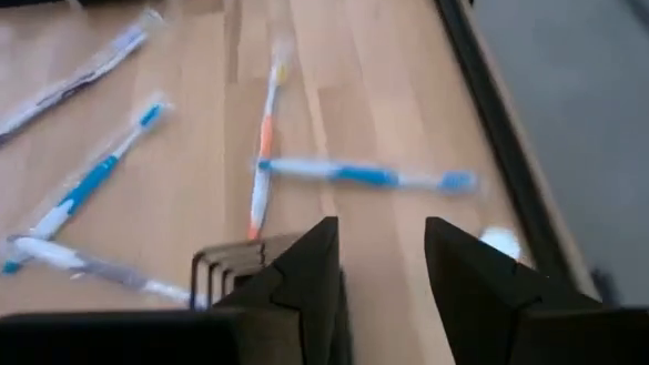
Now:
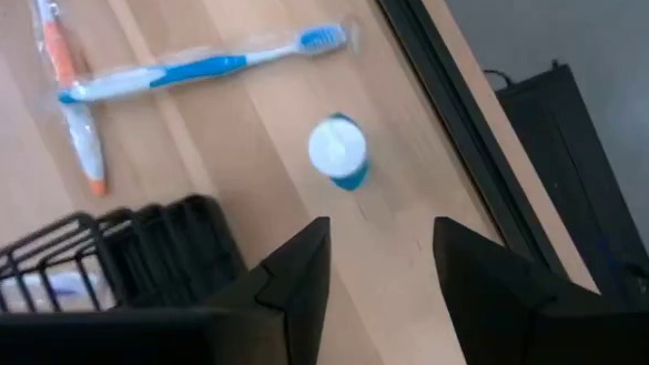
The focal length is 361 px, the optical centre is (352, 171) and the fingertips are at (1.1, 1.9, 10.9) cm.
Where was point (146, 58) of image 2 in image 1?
[323, 158]
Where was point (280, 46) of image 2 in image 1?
[425, 178]
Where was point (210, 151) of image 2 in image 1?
[348, 235]
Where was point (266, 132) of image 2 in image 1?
[397, 234]
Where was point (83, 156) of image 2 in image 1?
[254, 209]
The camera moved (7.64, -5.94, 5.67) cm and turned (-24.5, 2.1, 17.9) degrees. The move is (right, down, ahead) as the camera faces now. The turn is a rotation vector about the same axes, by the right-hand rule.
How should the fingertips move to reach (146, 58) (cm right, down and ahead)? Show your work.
Same point in image 1: (323, 158)
Lens distortion: small
Corrected for the turn = (323, 158) rotated by (24.5, -2.1, -17.9) degrees = (277, 7)
Disparity in x = 277 - 146 = 131 px
Pixels from centre = 277 - 352 = -75 px
Depth = (focal length × move right - pixels from centre × move ahead) / disparity = (361 × 7.64 - (-75) × 5.67) / 131 = (2758.04 - (-425.25)) / 131 = 3183.29 / 131 = 24.3 cm
Right of the camera = (x - centre x) × depth / focal length = (146 - 352) × 24.3 / 361 = -13.9 cm
Down from the camera = (y - centre y) × depth / focal length = (58 - 171) × 24.3 / 361 = -7.6 cm
Offset = (right, down, depth) - fingertips = (-13.9, -7.6, 24.3) - (1.1, 1.9, 10.9) = (-15.0, -9.5, 13.4) cm
Would closing now pinch that exact spot? no
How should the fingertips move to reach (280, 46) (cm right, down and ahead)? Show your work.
Same point in image 1: (425, 178)
Lens distortion: small
Corrected for the turn = (425, 178) rotated by (24.5, -2.1, -17.9) degrees = (391, -6)
Disparity in x = 391 - 280 = 111 px
Pixels from centre = 391 - 352 = 39 px
Depth = (focal length × move right - pixels from centre × move ahead) / disparity = (361 × 7.64 - 39 × 5.67) / 111 = (2758.04 - 221.13) / 111 = 2536.91 / 111 = 22.9 cm
Right of the camera = (x - centre x) × depth / focal length = (280 - 352) × 22.9 / 361 = -4.6 cm
Down from the camera = (y - centre y) × depth / focal length = (46 - 171) × 22.9 / 361 = -7.9 cm
Offset = (right, down, depth) - fingertips = (-4.6, -7.9, 22.9) - (1.1, 1.9, 10.9) = (-5.7, -9.8, 12.0) cm
Would closing now pinch that exact spot? no
